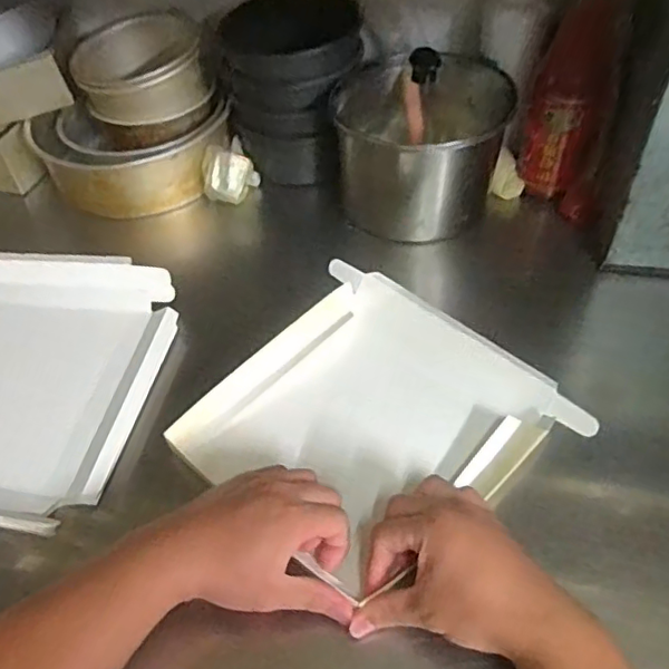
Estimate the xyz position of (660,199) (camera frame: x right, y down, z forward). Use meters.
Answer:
(0.295, -0.120, 0.629)

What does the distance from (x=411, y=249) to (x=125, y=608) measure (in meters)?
0.54

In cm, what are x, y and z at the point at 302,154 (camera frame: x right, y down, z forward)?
(-4.4, -21.4, 80.3)

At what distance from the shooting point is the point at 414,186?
29.21 inches

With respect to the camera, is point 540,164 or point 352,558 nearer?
point 352,558

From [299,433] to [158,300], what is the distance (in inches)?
8.75

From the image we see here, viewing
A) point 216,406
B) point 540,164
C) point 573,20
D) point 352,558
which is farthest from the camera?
point 540,164

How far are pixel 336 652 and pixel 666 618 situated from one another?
228mm

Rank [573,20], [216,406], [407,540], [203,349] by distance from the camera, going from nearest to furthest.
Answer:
1. [407,540]
2. [216,406]
3. [573,20]
4. [203,349]

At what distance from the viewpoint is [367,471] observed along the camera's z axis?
533 mm

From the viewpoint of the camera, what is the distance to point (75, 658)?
377 mm

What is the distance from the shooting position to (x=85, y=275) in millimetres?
684

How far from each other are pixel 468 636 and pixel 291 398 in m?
0.26

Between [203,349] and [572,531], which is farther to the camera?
[203,349]

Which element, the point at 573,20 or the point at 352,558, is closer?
the point at 352,558

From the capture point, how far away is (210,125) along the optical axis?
0.79 meters

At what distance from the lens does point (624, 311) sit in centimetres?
78.9

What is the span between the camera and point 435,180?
724mm

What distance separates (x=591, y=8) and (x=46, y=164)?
637 mm

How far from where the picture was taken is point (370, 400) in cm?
58.1

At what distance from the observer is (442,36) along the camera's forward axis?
0.81 meters

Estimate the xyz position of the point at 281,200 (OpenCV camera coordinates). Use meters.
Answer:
(-0.072, -0.166, 0.831)

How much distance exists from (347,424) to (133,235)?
45.2 cm
